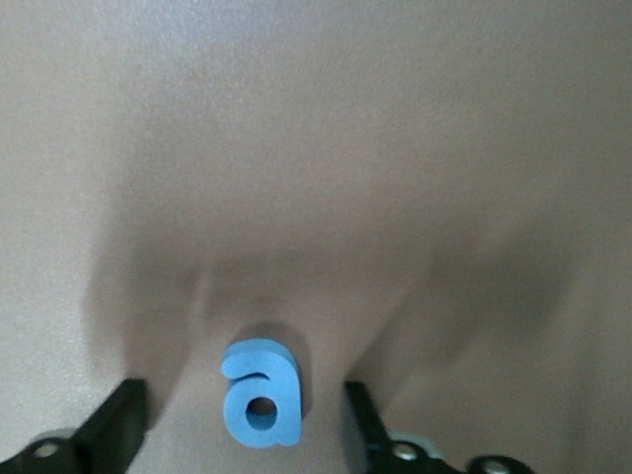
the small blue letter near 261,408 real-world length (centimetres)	3
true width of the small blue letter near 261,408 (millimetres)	22
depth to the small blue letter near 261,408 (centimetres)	15
